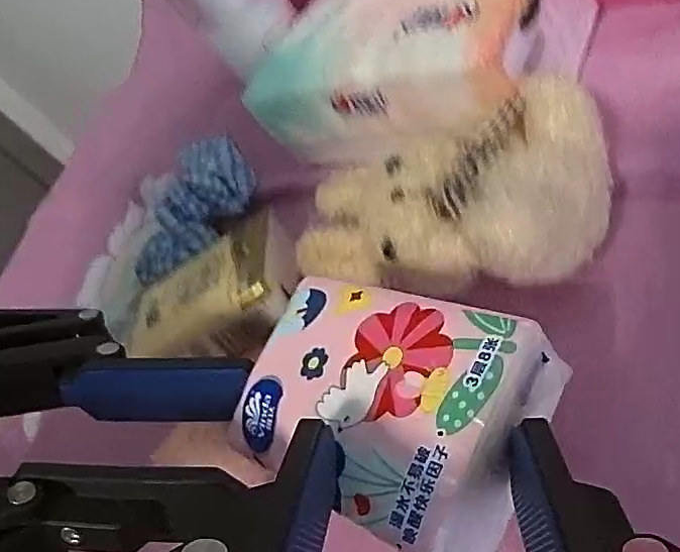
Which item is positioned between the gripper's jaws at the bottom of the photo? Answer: A tissue pack with flowers and a bird printed on it is between the jaws.
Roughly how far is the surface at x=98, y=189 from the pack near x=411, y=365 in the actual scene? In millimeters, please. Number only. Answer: 438
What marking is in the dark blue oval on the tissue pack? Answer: The Vinda logo in white
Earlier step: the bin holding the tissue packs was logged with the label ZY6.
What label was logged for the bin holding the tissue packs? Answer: The bin was logged with the label ZY6.
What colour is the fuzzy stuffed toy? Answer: The stuffed toy is cream or pale yellow.
